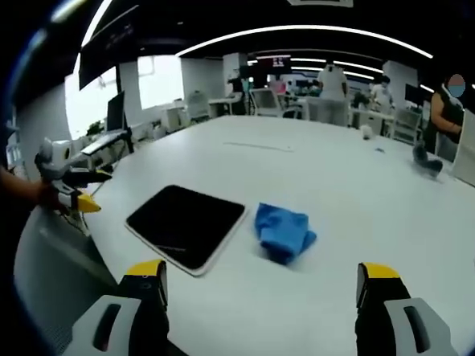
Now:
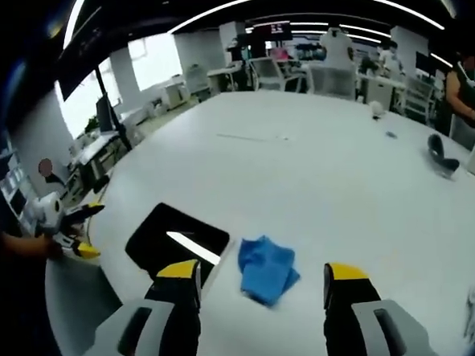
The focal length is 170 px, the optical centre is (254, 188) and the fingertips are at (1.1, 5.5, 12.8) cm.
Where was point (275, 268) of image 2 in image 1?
[292, 228]
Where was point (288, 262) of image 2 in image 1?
[303, 225]
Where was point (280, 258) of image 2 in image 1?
[295, 221]
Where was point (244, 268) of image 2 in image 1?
[261, 231]
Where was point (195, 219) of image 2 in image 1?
[209, 196]
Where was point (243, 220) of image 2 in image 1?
[256, 198]
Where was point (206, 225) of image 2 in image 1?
[221, 200]
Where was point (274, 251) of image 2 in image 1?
[289, 215]
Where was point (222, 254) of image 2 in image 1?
[237, 221]
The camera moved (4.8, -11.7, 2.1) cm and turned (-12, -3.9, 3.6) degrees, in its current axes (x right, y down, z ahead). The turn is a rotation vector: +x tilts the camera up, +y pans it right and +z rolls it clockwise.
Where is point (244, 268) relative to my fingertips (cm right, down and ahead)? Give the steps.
Match in image 1: (261, 231)
Lens distortion: too large to triangulate
Depth by eye ~ 24.7 cm
Right of the camera ~ -1.5 cm
Down from the camera ~ 12.6 cm
From the fingertips = (right, down, depth) - fingertips = (-1.5, 12.6, 24.7) - (1.1, 5.5, 12.8) = (-2.6, 7.1, 11.9) cm
If I closed now, would that point be between the fingertips? no
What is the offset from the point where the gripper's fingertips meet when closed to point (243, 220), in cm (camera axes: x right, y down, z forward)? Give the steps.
Match in image 1: (256, 198)
Lens distortion: small
Corrected for the turn = (256, 198) rotated by (12, 3.9, -3.6) degrees = (267, 162)
Parallax in y = 162 - 220 = -58 px
Pixels from centre = 162 - 188 = -26 px
Depth = (focal length * move down - pixels from centre * move ahead) / parallax = (170 * (-11.7) - (-26) * 2.1) / (-58) = (-1989 - (-54.6)) / (-58) = -1934.4 / (-58) = 33.4 cm
Right of the camera = (x - centre x) * depth / focal length = (243 - 254) * 33.4 / 170 = -2.2 cm
Down from the camera = (y - centre y) * depth / focal length = (220 - 188) * 33.4 / 170 = 6.3 cm
From the fingertips = (right, down, depth) - fingertips = (-2.2, 6.3, 33.4) - (1.1, 5.5, 12.8) = (-3.3, 0.8, 20.6) cm
If I closed now, would that point be between the fingertips? no
